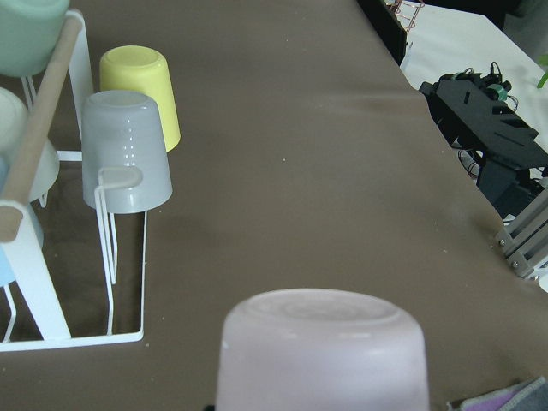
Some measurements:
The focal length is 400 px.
the point at (x=223, y=390) depth: 10 centimeters.
the point at (x=514, y=149) depth: 66 centimeters.
the point at (x=384, y=377) depth: 9 centimeters.
the point at (x=444, y=122) depth: 72 centimeters.
the point at (x=477, y=320) depth: 43 centimeters.
the point at (x=263, y=319) depth: 10 centimeters.
the point at (x=263, y=319) to the point at (x=318, y=168) straight line: 47 centimeters.
the point at (x=318, y=168) depth estimate: 55 centimeters.
